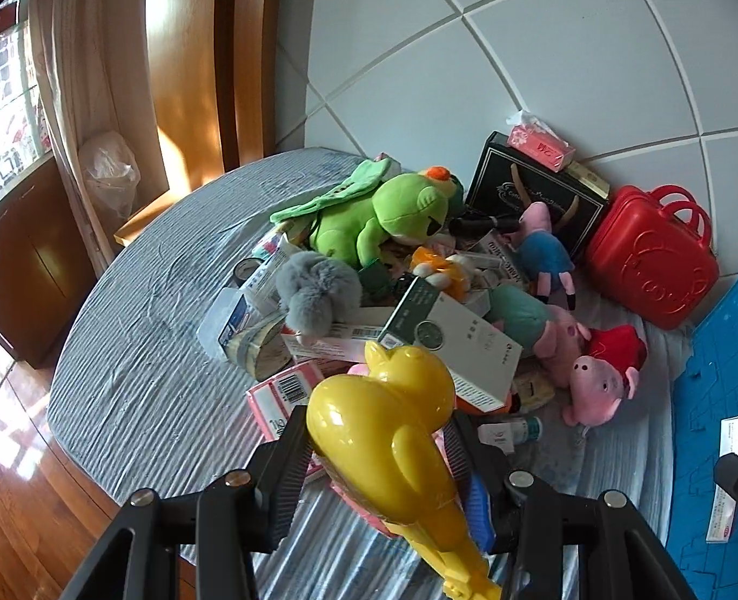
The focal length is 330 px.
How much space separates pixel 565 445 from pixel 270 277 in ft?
1.554

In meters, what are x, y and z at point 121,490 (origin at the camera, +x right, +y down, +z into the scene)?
(-0.307, 0.221, 0.269)

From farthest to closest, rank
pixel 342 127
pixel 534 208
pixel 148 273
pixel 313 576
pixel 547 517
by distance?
pixel 342 127, pixel 534 208, pixel 148 273, pixel 313 576, pixel 547 517

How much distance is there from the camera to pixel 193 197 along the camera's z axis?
65.0 cm

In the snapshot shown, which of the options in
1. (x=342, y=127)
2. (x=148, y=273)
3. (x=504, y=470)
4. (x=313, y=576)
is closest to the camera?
(x=504, y=470)

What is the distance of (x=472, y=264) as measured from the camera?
1.416ft

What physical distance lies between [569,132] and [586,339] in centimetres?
47.6

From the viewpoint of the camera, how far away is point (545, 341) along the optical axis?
0.410m

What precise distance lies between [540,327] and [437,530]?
15.51 inches

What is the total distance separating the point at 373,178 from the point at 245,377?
326 mm

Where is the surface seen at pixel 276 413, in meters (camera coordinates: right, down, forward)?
(-0.097, 0.116, 0.320)

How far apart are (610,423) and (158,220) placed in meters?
0.926

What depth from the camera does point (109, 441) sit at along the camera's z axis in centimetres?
30.4

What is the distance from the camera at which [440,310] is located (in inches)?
12.76

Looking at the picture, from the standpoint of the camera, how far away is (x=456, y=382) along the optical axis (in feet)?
0.989

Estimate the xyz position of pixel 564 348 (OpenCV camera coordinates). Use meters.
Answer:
(0.284, 0.065, 0.418)

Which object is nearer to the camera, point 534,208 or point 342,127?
point 534,208

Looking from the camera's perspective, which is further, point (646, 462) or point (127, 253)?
point (127, 253)

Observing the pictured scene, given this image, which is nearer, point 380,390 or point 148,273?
point 380,390

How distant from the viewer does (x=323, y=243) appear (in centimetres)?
45.2

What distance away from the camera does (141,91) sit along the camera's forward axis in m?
0.904

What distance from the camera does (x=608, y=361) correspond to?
386mm

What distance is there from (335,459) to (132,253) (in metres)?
0.640
